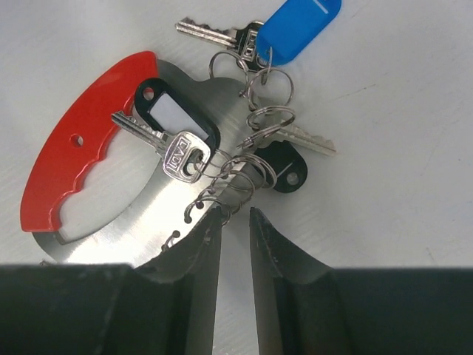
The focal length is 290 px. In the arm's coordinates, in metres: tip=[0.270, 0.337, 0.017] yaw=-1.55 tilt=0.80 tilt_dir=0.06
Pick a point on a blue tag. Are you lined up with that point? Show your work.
Blue tag: at (299, 20)
Spot straight below the gripper: (234, 214)
Error right in the picture: about 0.032 m
Error up in the picture: about 0.097 m
Picture right, in the arm's axes = (cos(yaw), sin(yaw)) = (cos(-1.55), sin(-1.55)) = (0.021, -1.000)
Picture up, in the arm's axes = (-sin(yaw), cos(yaw)) = (1.000, 0.021)
Move = error right * picture right + error up * picture up = 0.032 * (0.021, -1.000) + 0.097 * (1.000, 0.021) = (0.098, -0.030) m
Target = tip + move = (0.270, 0.337) + (0.098, -0.030) = (0.368, 0.307) m
Length of the move = sqrt(0.098^2 + (-0.030)^2) = 0.102 m
Lined up (within 0.02 m)? 0.102 >= 0.02, so no
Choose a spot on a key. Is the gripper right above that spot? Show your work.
Key: at (176, 149)
Spot straight below the gripper: (234, 214)
Error right in the picture: about -0.029 m
Error up in the picture: about 0.034 m
Picture right, in the arm's axes = (cos(yaw), sin(yaw)) = (cos(-1.55), sin(-1.55)) = (0.021, -1.000)
Picture up, in the arm's axes = (-sin(yaw), cos(yaw)) = (1.000, 0.021)
Move = error right * picture right + error up * picture up = -0.029 * (0.021, -1.000) + 0.034 * (1.000, 0.021) = (0.033, 0.030) m
Target = tip + move = (0.270, 0.337) + (0.033, 0.030) = (0.303, 0.367) m
Length of the move = sqrt(0.033^2 + 0.030^2) = 0.045 m
Lined up (within 0.02 m)? 0.045 >= 0.02, so no
